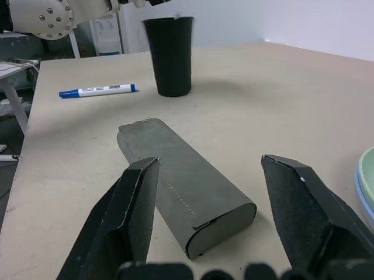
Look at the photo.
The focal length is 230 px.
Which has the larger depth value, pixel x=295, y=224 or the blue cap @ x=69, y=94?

The blue cap @ x=69, y=94.

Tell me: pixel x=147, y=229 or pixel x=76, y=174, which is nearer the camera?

Pixel x=147, y=229.

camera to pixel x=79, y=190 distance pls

Around 20.5 cm.

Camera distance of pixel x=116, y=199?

Around 6.8 cm.

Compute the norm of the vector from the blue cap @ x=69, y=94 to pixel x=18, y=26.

Around 15.1 cm.

